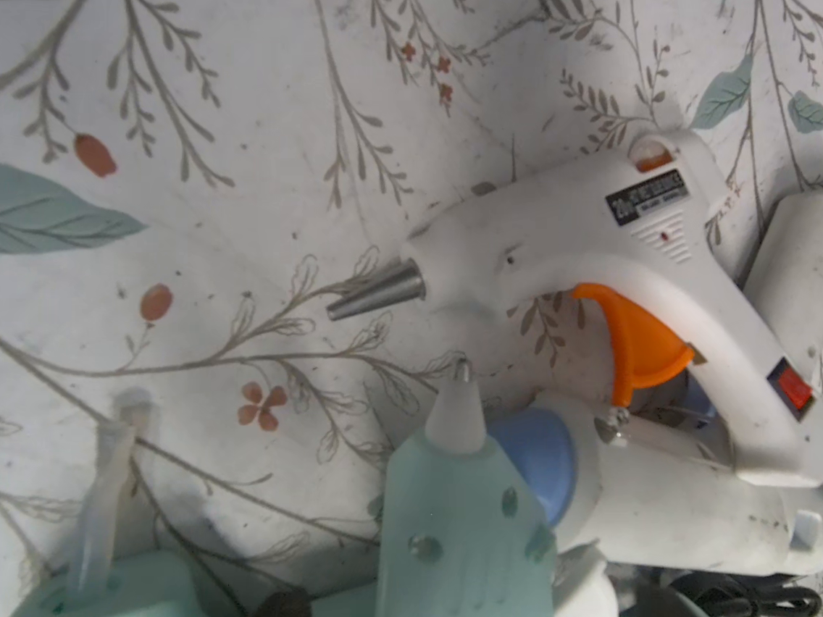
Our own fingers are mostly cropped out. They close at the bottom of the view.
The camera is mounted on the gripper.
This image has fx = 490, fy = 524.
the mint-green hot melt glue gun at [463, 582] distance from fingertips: 0.6 cm
